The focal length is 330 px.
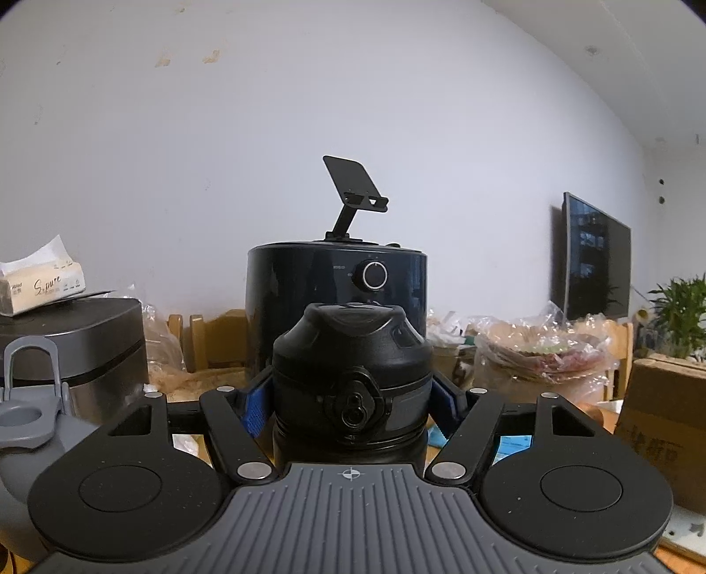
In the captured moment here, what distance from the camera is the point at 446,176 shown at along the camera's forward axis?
958 millimetres

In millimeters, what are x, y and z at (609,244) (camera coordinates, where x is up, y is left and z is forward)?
(283, -1355, 1325)

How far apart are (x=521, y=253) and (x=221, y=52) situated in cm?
121.7

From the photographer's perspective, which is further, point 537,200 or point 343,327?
point 537,200

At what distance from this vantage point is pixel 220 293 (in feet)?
2.397

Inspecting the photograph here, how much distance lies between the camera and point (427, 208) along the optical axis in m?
0.941

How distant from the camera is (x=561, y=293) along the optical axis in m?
1.186

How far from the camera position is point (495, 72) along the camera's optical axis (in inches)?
40.38

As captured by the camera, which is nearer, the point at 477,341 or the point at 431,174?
the point at 477,341

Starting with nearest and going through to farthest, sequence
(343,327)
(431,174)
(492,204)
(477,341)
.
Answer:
(343,327) → (477,341) → (431,174) → (492,204)

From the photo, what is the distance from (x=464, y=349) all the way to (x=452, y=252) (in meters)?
0.473

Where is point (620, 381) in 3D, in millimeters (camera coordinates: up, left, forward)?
(-254, -816, 728)

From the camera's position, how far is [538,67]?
1150mm

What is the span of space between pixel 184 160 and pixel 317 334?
0.758 metres

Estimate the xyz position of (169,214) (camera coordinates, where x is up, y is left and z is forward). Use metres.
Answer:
(0.194, 0.426, 0.662)

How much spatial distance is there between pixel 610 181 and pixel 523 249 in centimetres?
117.5

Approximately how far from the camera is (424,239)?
945 mm

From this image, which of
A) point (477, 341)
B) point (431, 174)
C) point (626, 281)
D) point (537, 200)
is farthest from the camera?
point (626, 281)

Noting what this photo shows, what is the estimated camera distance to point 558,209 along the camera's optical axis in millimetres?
1230

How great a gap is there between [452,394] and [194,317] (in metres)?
0.673

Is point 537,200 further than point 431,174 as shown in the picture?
Yes

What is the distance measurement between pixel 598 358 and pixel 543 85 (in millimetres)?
1492

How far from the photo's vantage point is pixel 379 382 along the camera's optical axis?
100 millimetres
